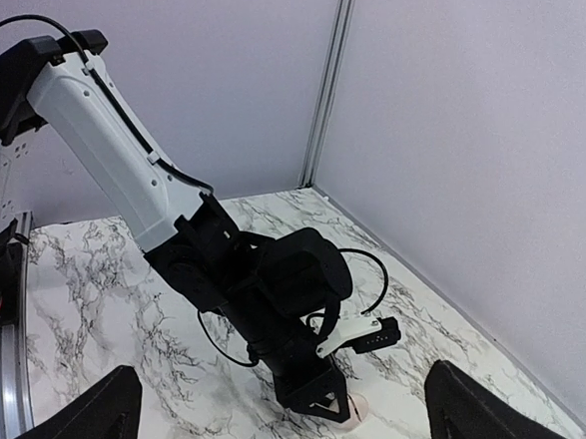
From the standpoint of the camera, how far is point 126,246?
0.584m

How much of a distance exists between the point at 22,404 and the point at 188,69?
66.3cm

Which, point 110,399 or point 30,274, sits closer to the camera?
point 110,399

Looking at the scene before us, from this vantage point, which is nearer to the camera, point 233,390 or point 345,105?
point 233,390

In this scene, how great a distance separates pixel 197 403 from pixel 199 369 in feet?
0.170

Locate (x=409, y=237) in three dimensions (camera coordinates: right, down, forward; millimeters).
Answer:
(256, 41, 726)

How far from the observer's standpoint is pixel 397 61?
66.9 centimetres

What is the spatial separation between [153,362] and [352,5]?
33.95 inches

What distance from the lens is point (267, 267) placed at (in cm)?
28.5

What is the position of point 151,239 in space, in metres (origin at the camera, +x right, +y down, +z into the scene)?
(-0.119, 0.017, 0.272)

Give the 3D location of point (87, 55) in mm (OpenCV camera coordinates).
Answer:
(-179, -143, 239)

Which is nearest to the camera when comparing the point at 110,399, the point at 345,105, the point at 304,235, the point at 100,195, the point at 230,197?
the point at 110,399

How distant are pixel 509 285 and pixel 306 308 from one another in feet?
1.497

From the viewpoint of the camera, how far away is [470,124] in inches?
22.14

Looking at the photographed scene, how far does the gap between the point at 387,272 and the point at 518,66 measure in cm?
46.6

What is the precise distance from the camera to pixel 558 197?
445 millimetres

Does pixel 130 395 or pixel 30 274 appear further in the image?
pixel 30 274

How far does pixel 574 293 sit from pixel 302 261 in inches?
19.42

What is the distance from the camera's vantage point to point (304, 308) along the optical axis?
0.973 feet

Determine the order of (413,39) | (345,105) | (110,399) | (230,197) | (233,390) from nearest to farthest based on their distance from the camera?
(110,399) → (233,390) → (413,39) → (345,105) → (230,197)

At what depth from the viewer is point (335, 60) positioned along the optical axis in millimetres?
815

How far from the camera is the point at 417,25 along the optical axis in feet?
1.990

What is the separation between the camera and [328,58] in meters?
0.823
